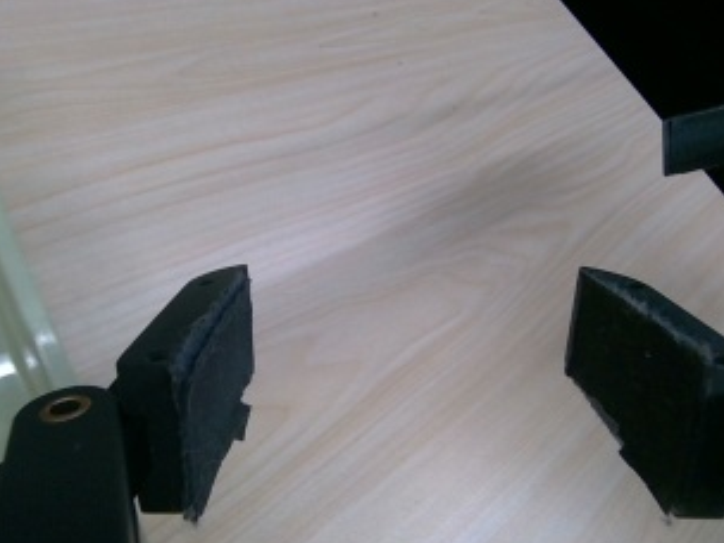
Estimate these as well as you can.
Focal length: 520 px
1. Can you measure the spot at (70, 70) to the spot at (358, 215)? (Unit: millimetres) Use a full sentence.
distance from the spot at (70, 70) to the spot at (358, 215) is roughly 162 mm
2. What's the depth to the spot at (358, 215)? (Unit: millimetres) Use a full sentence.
The image puts the spot at (358, 215) at a depth of 288 mm.
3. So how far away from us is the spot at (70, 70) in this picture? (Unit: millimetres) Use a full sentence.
By my estimate, the spot at (70, 70) is 256 mm from the camera.
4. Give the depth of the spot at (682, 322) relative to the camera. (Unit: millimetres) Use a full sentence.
The range from the camera to the spot at (682, 322) is 65 mm.
